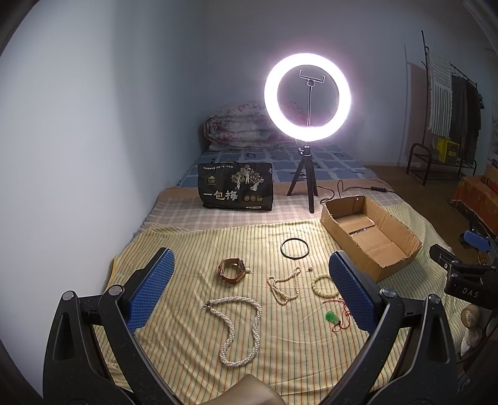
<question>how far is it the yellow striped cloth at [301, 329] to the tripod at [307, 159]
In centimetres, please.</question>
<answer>~46.2 centimetres</answer>
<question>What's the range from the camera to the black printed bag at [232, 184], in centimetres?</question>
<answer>It's 58.5 centimetres away.</answer>
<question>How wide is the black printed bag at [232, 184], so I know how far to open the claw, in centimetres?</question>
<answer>About 14.5 centimetres across.</answer>
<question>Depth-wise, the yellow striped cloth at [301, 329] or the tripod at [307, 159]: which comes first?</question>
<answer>Going with the yellow striped cloth.</answer>
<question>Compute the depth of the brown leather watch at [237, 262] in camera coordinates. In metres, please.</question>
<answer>0.401 metres from the camera.</answer>
